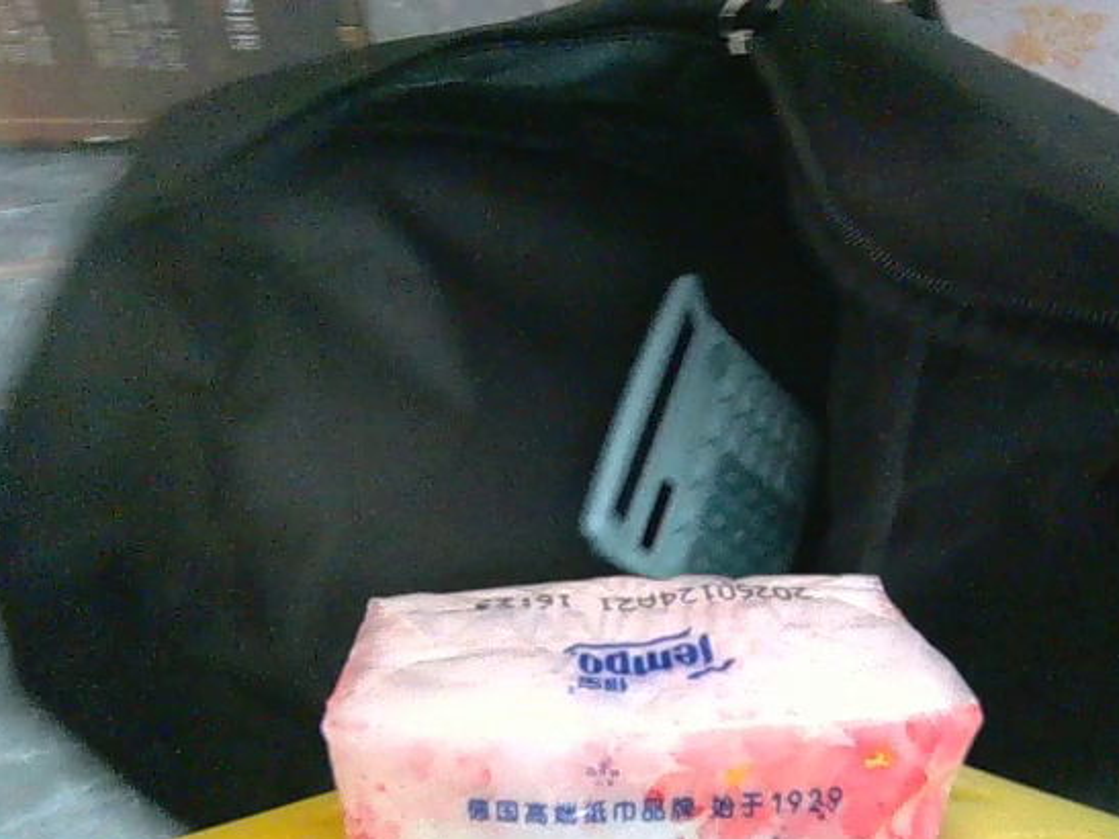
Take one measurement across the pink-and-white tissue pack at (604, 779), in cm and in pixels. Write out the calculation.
Physical size ≈ 5.0 cm
Endpoints: (336, 779), (952, 779)
Apparent size = 952 − 336 = 616 px
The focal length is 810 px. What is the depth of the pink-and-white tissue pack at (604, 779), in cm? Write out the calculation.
Depth = focal length × physical size ÷ apparent size = 810 × 5.0 ÷ 616 = 6.6 cm
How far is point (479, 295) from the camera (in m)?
0.22
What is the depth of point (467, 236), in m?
0.22
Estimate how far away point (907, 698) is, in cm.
6.5
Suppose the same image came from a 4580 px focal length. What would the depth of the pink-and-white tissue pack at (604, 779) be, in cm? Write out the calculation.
Depth = focal length × physical size ÷ apparent size = 4580 × 5.0 ÷ 616 = 37.2 cm
